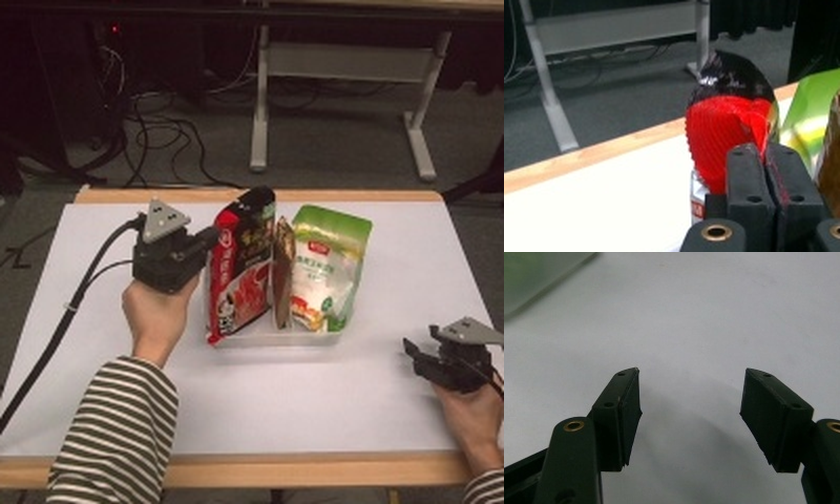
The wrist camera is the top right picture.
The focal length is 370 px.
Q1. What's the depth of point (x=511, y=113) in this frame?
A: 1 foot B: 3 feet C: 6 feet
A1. C

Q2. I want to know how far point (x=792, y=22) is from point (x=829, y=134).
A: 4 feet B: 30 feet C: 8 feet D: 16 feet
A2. C

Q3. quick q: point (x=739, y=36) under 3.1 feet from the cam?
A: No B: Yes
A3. A

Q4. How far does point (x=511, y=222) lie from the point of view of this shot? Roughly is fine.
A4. 1 foot

